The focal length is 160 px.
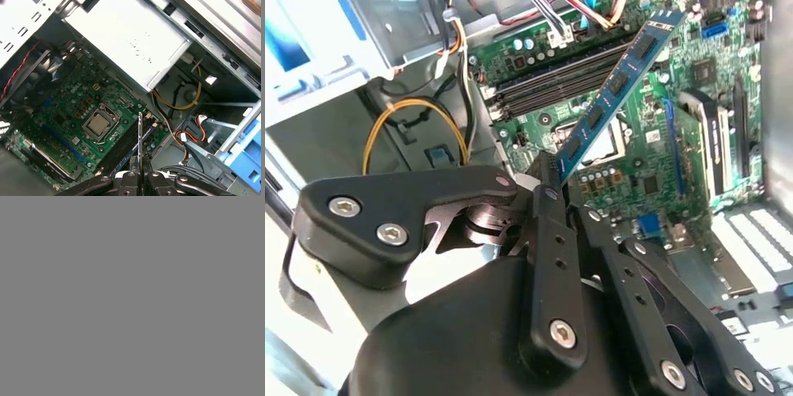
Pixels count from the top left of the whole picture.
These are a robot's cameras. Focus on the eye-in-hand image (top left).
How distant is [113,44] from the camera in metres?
0.188

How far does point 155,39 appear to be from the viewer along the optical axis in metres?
0.189

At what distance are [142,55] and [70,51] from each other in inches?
6.45

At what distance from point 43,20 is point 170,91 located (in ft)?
0.840

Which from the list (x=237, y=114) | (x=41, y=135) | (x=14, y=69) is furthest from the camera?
(x=41, y=135)

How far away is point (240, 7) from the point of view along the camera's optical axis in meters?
0.349

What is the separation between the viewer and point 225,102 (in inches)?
10.42

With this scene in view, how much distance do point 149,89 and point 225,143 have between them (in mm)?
108

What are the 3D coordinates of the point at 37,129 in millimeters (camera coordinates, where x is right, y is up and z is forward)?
(-168, -54, 290)

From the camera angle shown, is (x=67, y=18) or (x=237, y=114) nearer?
(x=67, y=18)

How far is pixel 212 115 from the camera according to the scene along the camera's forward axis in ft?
0.890

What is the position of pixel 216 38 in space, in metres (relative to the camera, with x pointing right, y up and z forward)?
(0.096, 0.069, 0.179)

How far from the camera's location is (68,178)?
0.257 meters

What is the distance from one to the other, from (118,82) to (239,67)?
0.211m

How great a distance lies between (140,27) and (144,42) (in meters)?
0.018

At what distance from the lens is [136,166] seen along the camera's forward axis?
134 millimetres

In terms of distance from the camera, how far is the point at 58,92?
32.5cm

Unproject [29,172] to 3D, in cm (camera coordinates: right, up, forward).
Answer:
(-19.8, -14.2, 31.4)

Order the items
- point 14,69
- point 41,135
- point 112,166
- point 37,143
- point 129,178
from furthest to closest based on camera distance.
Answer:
point 112,166 → point 41,135 → point 37,143 → point 14,69 → point 129,178

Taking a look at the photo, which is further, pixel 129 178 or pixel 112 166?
pixel 112 166

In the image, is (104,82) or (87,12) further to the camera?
(104,82)

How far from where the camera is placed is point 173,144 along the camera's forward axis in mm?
345

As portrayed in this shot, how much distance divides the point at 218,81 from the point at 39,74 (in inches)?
8.98
